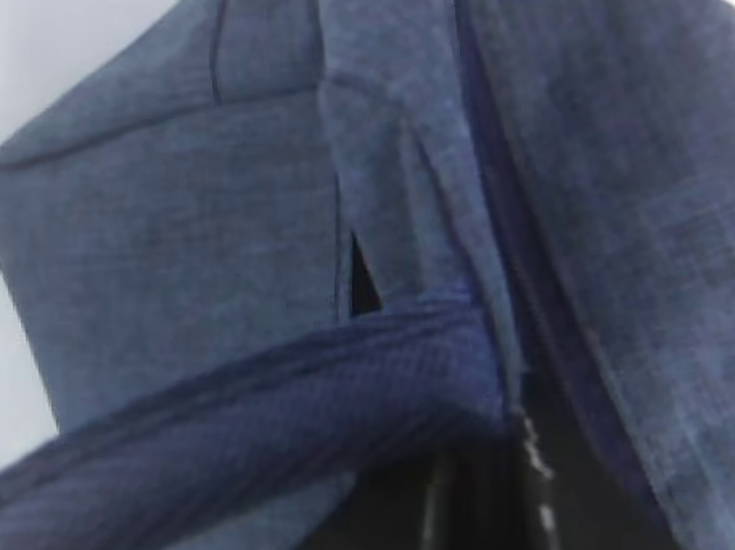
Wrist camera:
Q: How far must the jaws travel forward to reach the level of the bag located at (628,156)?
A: ~1.8 cm
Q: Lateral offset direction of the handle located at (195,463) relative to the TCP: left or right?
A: left
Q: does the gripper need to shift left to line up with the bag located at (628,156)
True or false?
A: false
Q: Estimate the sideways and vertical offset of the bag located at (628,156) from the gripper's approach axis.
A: right 2.3 cm, up 3.9 cm
